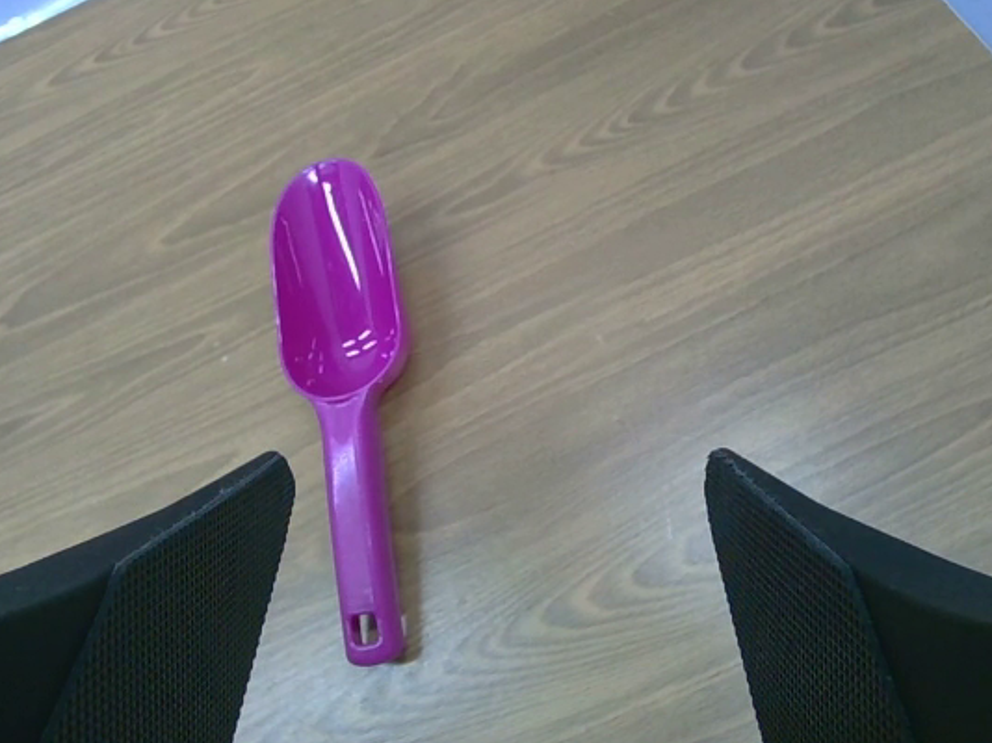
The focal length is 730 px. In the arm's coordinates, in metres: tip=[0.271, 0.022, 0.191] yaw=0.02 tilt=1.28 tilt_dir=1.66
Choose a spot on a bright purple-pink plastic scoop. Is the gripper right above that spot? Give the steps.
Bright purple-pink plastic scoop: at (342, 324)
Spot straight below the gripper: (600, 578)
Offset right in the image: about -0.115 m
Offset up in the image: about 0.118 m
Image right, in the arm's axes = (cos(yaw), sin(yaw)) = (cos(0.02), sin(0.02)) = (1.000, 0.020)
Image up, in the arm's axes = (-sin(yaw), cos(yaw)) = (-0.020, 1.000)
Move = offset right * image right + offset up * image up = -0.115 * (1.000, 0.020) + 0.118 * (-0.020, 1.000) = (-0.117, 0.116) m
New position = tip + move = (0.271, 0.022) + (-0.117, 0.116) = (0.154, 0.138) m
Distance to move = sqrt((-0.117)^2 + 0.116^2) = 0.165 m
Lined up (within 0.02 m)? 0.165 >= 0.02, so no
